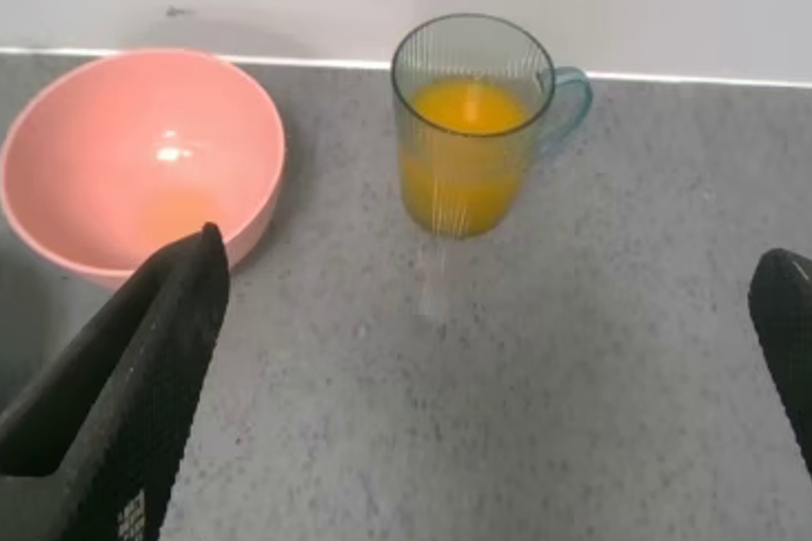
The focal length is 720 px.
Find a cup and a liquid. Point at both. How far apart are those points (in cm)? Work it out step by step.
Cup: pixel (489, 103), depth: about 40.4 cm
Liquid: pixel (464, 169), depth: about 37.8 cm
Difference across the image: about 4.5 cm
Depth difference = 40.4 - 37.8 = 2.6 cm
Total distance = sqrt(difference across the image^2 + depth difference^2) = sqrt(4.5^2 + 2.6^2) = 5.2 cm
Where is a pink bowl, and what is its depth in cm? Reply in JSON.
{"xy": [145, 145], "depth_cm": 43.1}
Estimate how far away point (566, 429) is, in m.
0.396
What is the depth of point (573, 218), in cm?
45.9
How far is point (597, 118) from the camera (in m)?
0.498
